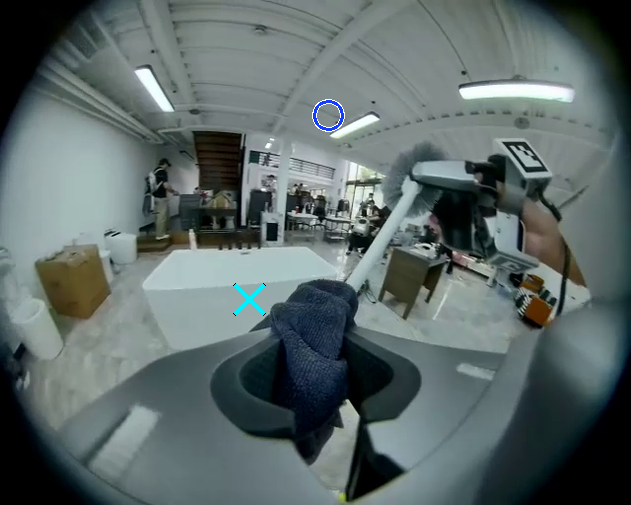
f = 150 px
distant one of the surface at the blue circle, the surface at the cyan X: The surface at the blue circle.
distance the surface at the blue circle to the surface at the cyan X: 3.4 m.
